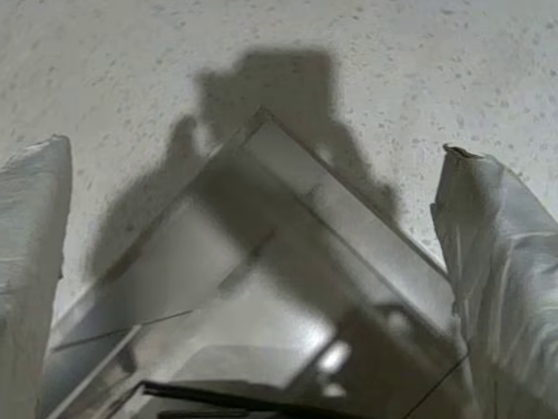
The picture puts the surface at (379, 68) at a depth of 38.7 cm.
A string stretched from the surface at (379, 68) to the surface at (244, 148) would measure 8.3 cm.
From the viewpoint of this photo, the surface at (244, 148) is 38.6 cm away.
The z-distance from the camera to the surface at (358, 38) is 38.8 cm.
